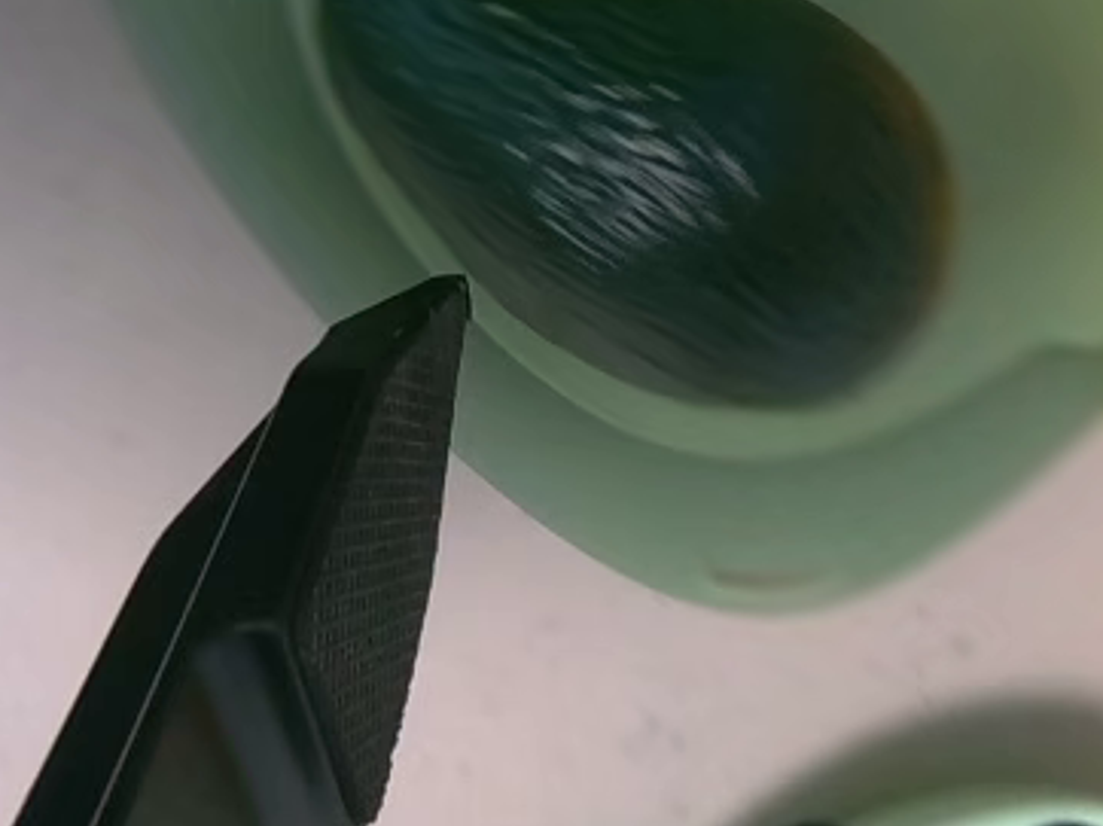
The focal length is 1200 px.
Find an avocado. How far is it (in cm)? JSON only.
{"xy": [629, 150], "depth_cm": 16.7}
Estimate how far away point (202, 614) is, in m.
0.080
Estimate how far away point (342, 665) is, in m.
0.089
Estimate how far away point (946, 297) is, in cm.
21.1
